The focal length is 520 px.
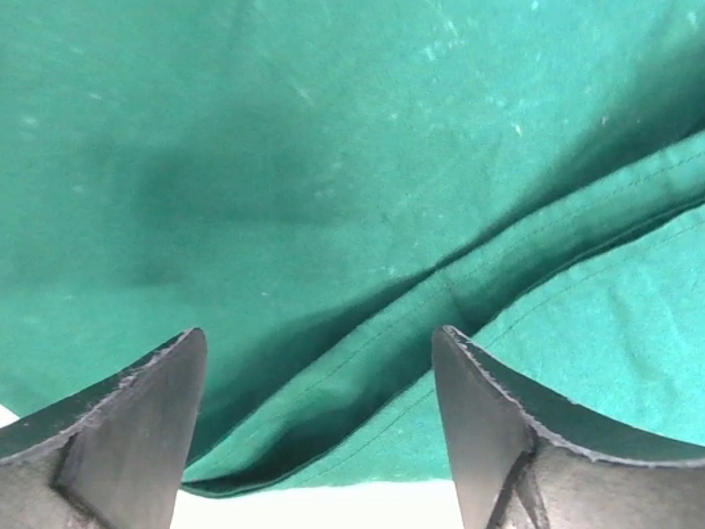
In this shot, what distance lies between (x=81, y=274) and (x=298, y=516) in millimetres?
163

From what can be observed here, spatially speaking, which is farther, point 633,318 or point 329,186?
point 633,318

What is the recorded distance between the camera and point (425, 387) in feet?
0.681

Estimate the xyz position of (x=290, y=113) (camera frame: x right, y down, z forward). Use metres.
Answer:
(-0.019, -0.046, 0.158)

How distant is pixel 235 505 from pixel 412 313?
0.124m

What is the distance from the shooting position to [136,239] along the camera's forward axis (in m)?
0.162

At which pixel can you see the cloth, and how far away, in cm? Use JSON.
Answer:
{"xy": [313, 125], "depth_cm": 16.2}

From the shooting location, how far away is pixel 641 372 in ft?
0.770

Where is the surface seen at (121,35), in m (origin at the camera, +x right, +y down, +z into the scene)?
(-0.062, -0.061, 0.134)

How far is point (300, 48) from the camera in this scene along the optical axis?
0.150m

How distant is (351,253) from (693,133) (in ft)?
0.494

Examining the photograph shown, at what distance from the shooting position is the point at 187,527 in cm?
23.6

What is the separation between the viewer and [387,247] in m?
0.193

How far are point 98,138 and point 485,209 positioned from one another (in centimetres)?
13.5

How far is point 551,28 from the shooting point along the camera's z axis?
0.171 metres

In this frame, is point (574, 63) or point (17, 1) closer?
point (17, 1)

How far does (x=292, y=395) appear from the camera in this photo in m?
0.208

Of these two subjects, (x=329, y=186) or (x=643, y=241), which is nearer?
(x=329, y=186)
